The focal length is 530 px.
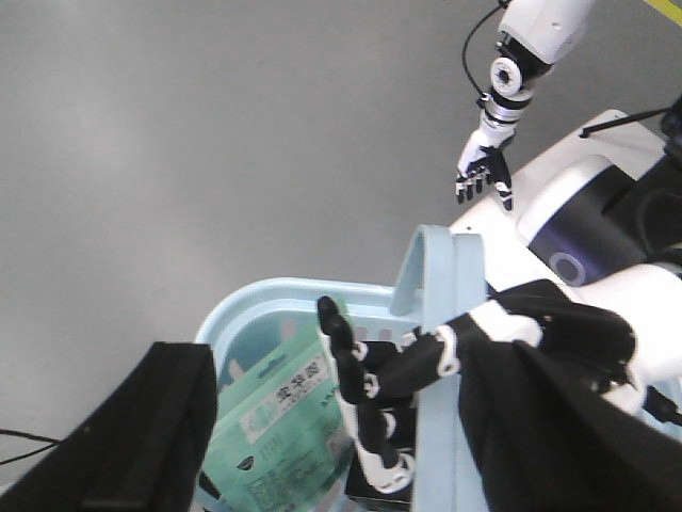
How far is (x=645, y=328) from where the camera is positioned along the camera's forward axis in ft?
0.882

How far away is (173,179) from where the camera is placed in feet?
4.355

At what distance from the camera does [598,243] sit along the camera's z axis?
76.0 centimetres

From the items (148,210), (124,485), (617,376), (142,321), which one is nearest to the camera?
(124,485)

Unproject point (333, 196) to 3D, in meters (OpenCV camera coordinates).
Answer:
(-0.020, -0.101, 1.303)

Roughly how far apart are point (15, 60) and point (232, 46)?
0.616 meters

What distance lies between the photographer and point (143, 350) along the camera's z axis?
1.173m

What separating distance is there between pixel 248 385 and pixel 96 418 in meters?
0.294

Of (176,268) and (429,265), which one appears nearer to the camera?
(429,265)

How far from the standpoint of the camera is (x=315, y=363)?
0.382 m

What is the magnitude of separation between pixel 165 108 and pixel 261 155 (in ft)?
1.021

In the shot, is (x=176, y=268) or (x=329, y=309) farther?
(x=176, y=268)

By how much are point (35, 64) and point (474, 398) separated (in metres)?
1.740

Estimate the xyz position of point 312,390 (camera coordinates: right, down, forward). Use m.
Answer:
(-0.021, 0.113, 0.388)

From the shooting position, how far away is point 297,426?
1.276ft

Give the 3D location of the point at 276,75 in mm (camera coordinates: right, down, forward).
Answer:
(-182, -459, 1489)

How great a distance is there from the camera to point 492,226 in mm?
892

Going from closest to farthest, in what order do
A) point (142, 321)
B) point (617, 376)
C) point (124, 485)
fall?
point (124, 485)
point (617, 376)
point (142, 321)

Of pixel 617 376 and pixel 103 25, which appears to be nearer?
pixel 617 376

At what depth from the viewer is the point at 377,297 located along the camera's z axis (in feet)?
1.239

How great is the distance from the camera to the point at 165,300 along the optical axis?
3.865 ft

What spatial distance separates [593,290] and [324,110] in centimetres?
121.0

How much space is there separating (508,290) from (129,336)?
1047 mm
